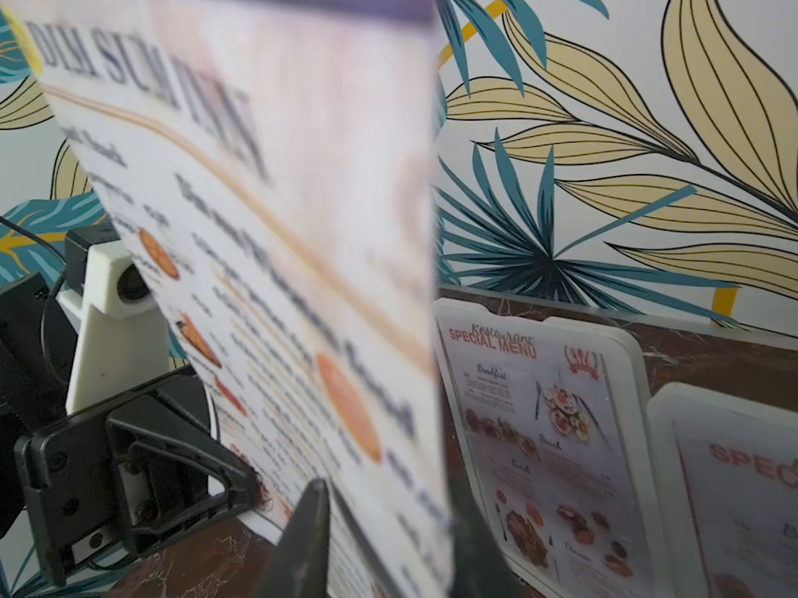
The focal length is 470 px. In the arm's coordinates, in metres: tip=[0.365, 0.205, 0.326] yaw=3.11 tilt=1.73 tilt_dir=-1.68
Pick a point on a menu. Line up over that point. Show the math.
Menu: pixel (226, 33)
Going straight down, the gripper lands at: (384, 500)
Error right in the image ≈ 0.018 m, ignoring height (the point only appears left of the landing spot because of the viewpoint)
Error up in the image ≈ -0.018 m, ignoring height (the point only appears above the landing spot because of the viewpoint)
Image right, in the arm's axes = (cos(yaw), sin(yaw)) = (cos(3.11), sin(3.11)) = (-1.000, 0.032)
Image up, in the arm's axes = (-sin(yaw), cos(yaw)) = (-0.032, -1.000)
Move = error right × image right + error up × image up = 0.018 × (-1.000, 0.032) + (-0.018) × (-0.032, -1.000) = (-0.017, 0.019) m
New position = tip + move = (0.365, 0.205) + (-0.017, 0.019) = (0.348, 0.224) m
Length of the move = √((-0.017)² + 0.019²) = 0.025 m
Already lined up (within 0.02 m)? 0.025 ≥ 0.02, so no
